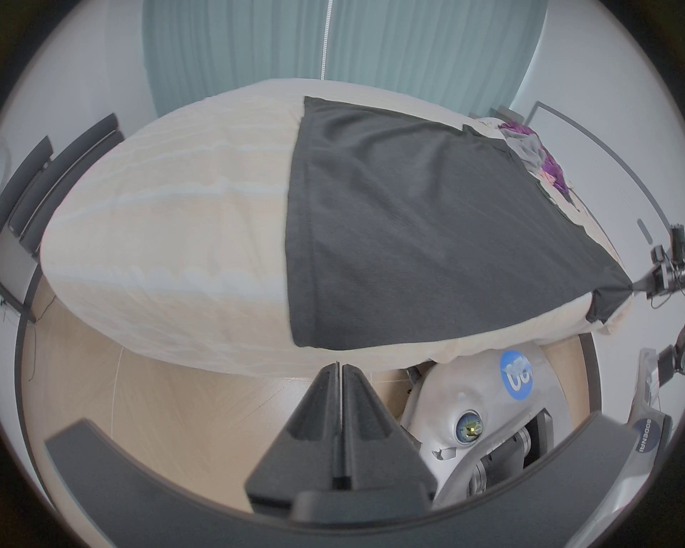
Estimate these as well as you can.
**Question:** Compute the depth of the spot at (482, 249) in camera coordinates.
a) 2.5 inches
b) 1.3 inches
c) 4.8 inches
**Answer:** c

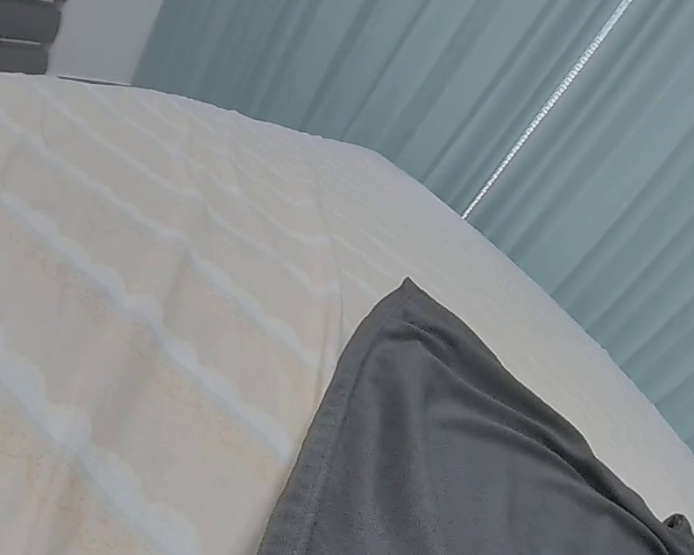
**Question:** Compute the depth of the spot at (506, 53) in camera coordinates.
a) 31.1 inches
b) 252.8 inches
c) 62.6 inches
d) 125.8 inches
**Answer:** c

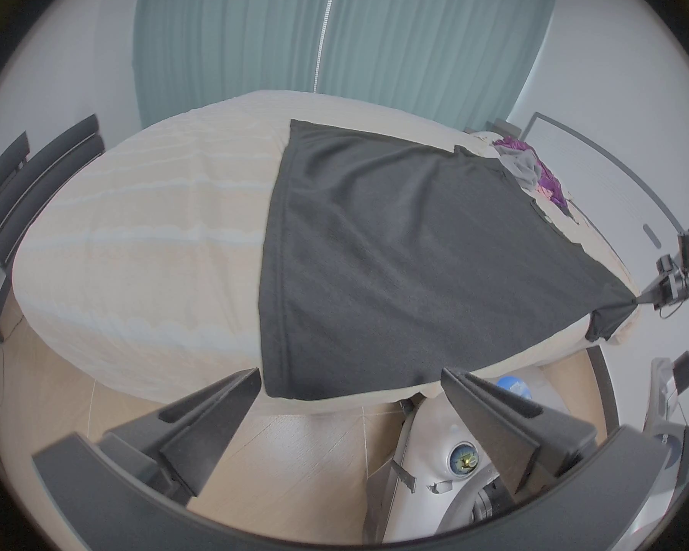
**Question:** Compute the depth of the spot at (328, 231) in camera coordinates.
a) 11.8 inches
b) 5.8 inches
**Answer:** b

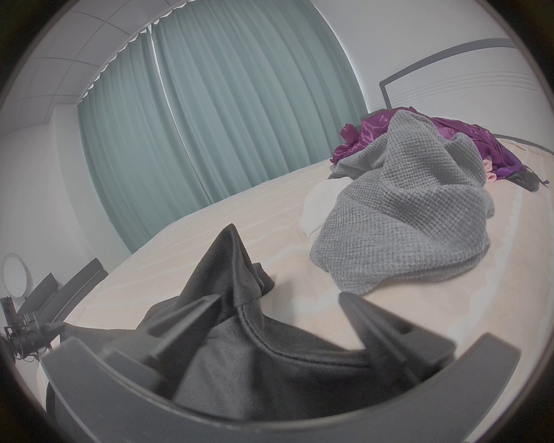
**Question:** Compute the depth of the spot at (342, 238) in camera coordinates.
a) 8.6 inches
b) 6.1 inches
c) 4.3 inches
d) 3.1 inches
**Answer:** c

